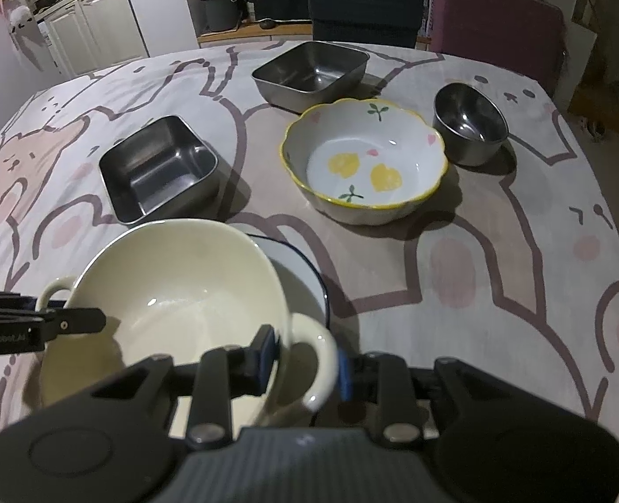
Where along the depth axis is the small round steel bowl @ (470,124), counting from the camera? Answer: 34.2 centimetres
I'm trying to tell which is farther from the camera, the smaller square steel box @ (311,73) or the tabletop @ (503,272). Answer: the smaller square steel box
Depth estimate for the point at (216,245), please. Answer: 18.7 centimetres
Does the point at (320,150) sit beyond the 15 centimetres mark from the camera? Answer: yep
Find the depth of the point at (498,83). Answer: 41.4 centimetres
